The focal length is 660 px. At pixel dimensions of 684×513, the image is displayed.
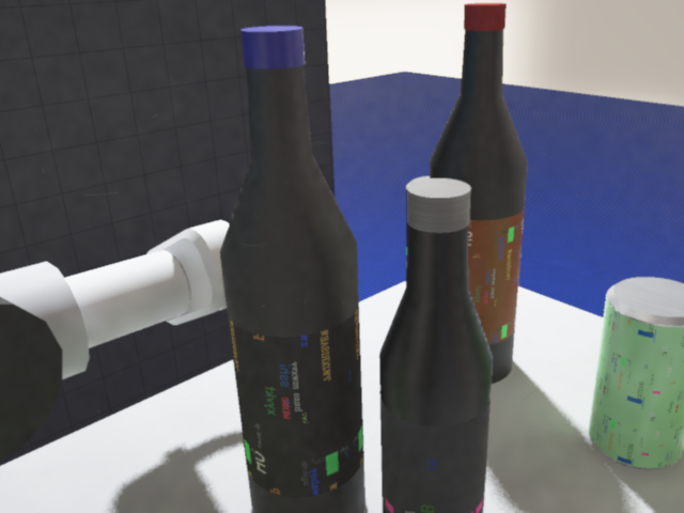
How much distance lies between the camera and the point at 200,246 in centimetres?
42.9

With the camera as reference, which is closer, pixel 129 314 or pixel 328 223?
pixel 328 223

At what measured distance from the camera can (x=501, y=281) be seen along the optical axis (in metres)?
0.519

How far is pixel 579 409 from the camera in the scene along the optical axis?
20.44 inches

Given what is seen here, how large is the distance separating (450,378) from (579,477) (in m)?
0.195

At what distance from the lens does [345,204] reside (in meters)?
2.937

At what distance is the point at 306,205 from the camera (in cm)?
33.8

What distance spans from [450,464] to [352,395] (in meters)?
0.072

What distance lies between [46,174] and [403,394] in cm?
49.8

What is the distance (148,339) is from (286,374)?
19.39 inches

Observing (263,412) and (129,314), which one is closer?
(263,412)

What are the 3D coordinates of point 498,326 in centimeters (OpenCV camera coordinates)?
(12.8, 5.7, 53.5)

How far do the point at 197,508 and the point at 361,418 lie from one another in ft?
0.437

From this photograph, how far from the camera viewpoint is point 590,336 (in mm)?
620

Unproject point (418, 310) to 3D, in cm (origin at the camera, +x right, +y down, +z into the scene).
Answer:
(3.8, 2.6, 32.3)

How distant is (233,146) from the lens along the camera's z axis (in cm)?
80.9

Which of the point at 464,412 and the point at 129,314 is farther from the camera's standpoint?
the point at 129,314

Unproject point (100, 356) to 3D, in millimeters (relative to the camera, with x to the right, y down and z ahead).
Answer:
(-276, 115, 772)

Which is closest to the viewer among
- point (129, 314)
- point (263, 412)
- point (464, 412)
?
point (464, 412)

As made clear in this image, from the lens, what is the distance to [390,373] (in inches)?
13.17

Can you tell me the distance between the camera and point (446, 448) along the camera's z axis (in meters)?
0.337

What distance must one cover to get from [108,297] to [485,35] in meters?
0.309

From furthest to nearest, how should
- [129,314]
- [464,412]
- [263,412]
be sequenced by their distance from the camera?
1. [129,314]
2. [263,412]
3. [464,412]
